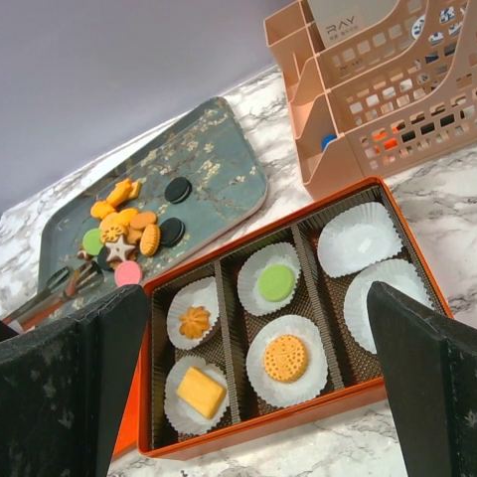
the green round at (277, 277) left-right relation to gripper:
Right.
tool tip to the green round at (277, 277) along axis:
7.1 inches.
